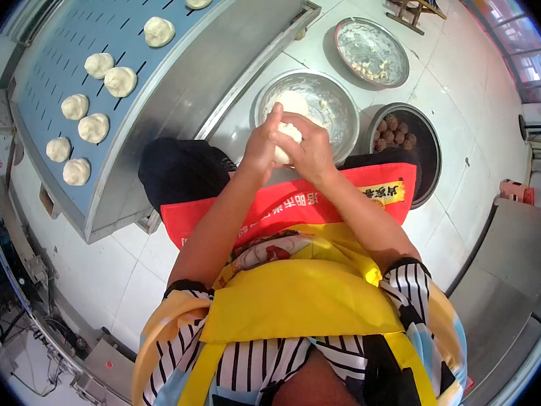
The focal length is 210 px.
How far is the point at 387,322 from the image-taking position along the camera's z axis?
0.597ft

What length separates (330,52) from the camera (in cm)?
72.3

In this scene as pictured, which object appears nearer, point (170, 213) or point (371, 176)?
point (170, 213)

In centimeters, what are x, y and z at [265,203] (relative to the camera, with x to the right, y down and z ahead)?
(-1.1, 0.2, 49.9)

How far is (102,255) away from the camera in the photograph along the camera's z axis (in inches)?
35.42

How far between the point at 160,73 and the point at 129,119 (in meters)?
0.101

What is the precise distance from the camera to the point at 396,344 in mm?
150

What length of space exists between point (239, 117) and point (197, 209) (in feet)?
1.641

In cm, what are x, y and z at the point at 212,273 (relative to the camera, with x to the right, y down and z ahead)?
(-9.2, 11.3, 31.0)

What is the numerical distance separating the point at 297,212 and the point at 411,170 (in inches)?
11.41

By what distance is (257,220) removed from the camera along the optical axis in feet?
1.543

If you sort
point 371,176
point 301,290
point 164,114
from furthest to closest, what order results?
point 371,176, point 164,114, point 301,290

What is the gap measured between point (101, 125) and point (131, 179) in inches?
6.11

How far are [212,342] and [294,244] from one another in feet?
0.789

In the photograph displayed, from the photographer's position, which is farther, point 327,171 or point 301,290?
point 327,171

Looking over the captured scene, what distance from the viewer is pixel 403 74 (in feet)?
2.189

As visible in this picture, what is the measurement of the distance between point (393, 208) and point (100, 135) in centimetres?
65.1

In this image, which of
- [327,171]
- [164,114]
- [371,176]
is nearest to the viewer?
[327,171]

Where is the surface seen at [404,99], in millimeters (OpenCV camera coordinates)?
(687, -525, 796)

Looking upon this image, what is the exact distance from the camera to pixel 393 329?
0.170 metres

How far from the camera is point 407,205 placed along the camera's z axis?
0.401m

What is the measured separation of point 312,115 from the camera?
77.2 centimetres
